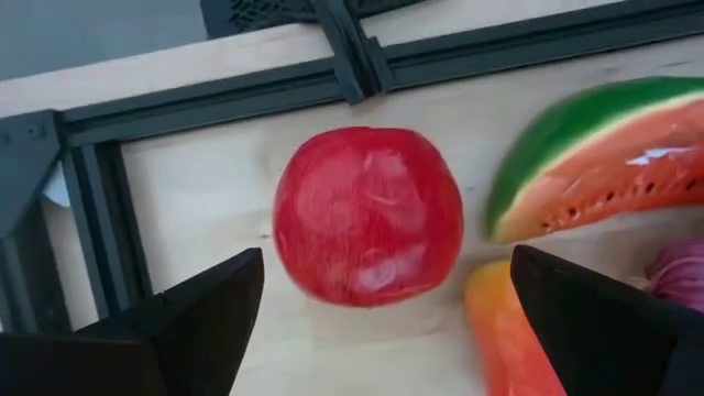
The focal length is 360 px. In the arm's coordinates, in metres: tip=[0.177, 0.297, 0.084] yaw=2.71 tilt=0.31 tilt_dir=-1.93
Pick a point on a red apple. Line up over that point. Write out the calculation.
Red apple: at (369, 215)
Spot straight below the gripper: (384, 251)
Offset right in the image ≈ -0.005 m
Offset up in the image ≈ 0.014 m
Image right, in the arm's axes = (cos(yaw), sin(yaw)) = (cos(2.71), sin(2.71)) = (-0.908, 0.418)
Image up, in the arm's axes = (-sin(yaw), cos(yaw)) = (-0.418, -0.908)
Move = offset right × image right + offset up × image up = -0.005 × (-0.908, 0.418) + 0.014 × (-0.418, -0.908) = (-0.001, -0.015) m
Target = tip + move = (0.177, 0.297) + (-0.001, -0.015) = (0.176, 0.282) m
Distance to move = √((-0.001)² + (-0.015)²) = 0.015 m
Lined up before moving (within 0.02 m)? 0.015 < 0.02, so yes
